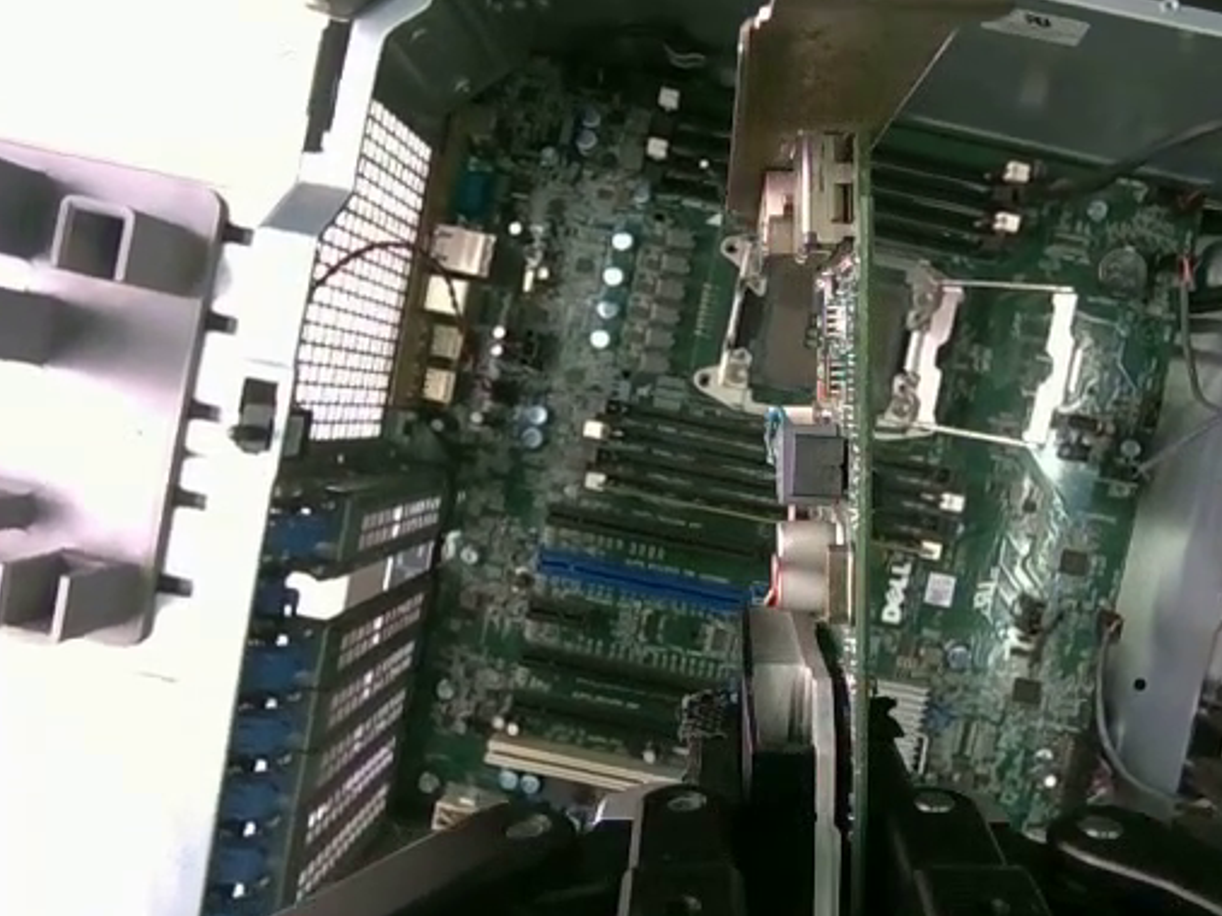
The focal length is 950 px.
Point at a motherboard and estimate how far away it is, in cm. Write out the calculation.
Position in the image: (620, 350)
Opposite edges: (431, 413), (1129, 532)
Span in pixels = sqrt((1129 - 431)^2 + (532 - 413)^2) = 708 px
Real span: about 29.7 cm
Depth = focal length * real span / span in pixels = 950 * 29.7 / 708 = 39.9 cm
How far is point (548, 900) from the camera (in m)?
0.100
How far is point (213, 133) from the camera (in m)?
0.413
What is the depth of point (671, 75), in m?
0.383
